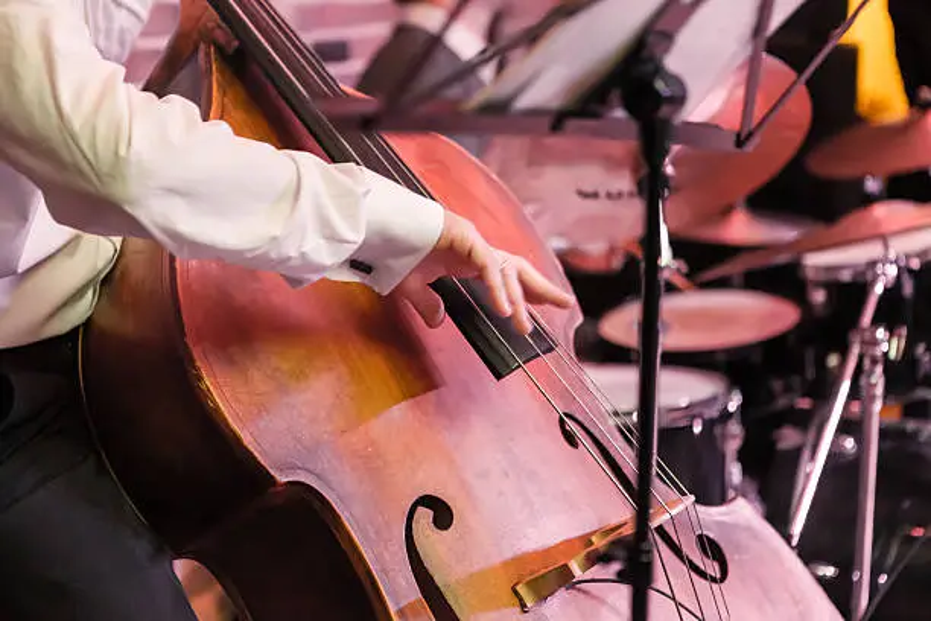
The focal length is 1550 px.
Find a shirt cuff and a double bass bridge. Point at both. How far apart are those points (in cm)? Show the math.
Shirt cuff: pixel (390, 236), depth: about 130.8 cm
Double bass bridge: pixel (587, 554), depth: about 133.9 cm
Gap in the image plane: about 32.1 cm
Depth gap = 133.9 - 130.8 = 3.1 cm
Distance = sqrt(gap in the image plane^2 + depth gap^2) = sqrt(32.1^2 + 3.1^2) = 32.2 cm
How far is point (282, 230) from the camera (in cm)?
124.9
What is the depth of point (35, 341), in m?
1.392
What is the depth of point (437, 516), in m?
1.345
